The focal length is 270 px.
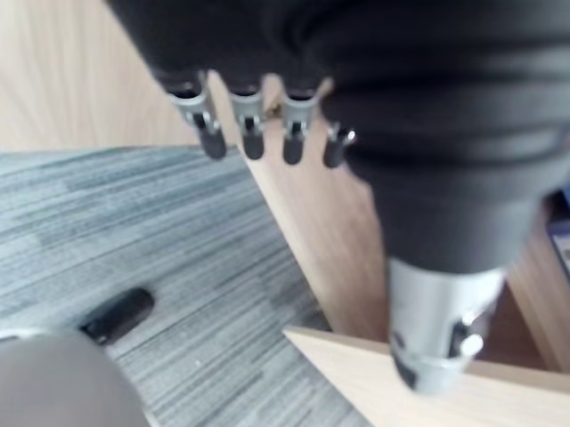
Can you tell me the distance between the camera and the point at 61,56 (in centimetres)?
28.1

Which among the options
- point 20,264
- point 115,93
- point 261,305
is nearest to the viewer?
point 115,93

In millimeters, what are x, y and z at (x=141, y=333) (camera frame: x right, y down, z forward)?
(-278, 212, 500)

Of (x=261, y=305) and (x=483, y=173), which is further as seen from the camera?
(x=261, y=305)

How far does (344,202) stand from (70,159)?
608 mm

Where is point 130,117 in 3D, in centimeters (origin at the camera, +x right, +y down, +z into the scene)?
(-24.9, -15.6, 42.2)

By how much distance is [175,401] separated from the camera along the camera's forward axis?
0.499 m

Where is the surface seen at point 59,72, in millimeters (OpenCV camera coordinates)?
(-258, -162, 300)

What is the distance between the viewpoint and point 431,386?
7.3cm

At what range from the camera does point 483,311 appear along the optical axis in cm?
6.1

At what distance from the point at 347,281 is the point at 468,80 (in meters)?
0.677

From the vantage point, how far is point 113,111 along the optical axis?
395mm

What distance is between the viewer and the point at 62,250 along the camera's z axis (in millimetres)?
475

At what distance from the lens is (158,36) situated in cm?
6.2

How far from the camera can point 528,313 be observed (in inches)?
13.07

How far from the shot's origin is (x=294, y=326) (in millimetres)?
648

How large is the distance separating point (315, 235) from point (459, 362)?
601 mm

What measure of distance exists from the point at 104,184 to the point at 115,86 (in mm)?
250

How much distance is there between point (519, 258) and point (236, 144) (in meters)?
0.606

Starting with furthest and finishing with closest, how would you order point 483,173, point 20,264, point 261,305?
point 261,305 > point 20,264 > point 483,173

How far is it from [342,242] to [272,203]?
0.209 metres

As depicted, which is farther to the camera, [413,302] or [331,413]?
[331,413]

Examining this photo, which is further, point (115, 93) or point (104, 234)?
point (104, 234)
